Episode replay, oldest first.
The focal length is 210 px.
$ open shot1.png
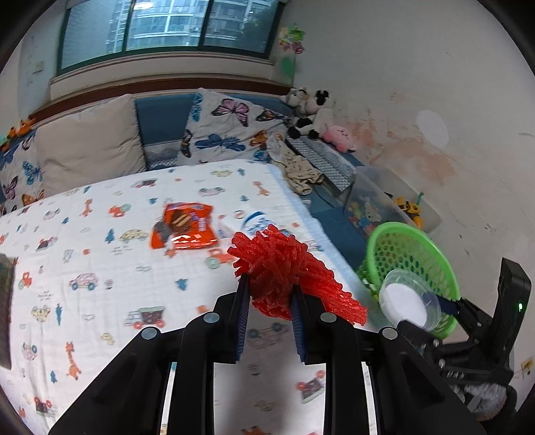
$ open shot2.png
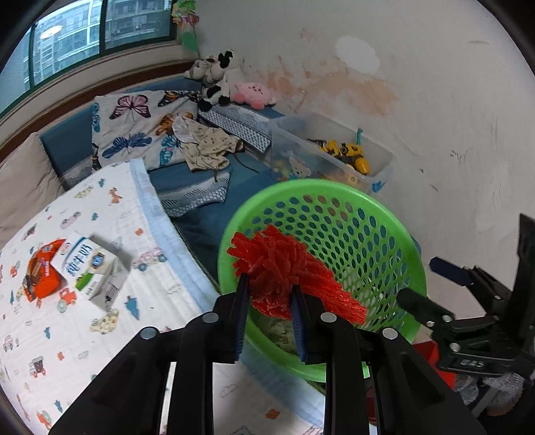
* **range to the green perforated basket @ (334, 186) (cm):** 29.9
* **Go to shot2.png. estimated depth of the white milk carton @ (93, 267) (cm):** 16.9
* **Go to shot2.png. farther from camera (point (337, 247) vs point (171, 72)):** point (171, 72)
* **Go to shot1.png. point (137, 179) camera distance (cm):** 37.7
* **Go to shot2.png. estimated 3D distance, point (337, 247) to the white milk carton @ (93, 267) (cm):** 38.8
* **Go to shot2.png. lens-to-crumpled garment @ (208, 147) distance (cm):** 87.1
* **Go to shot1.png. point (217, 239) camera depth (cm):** 29.6
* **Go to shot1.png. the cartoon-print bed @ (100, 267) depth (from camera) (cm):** 22.6
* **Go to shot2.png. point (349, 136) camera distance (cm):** 75.1
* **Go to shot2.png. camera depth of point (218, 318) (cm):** 7.4
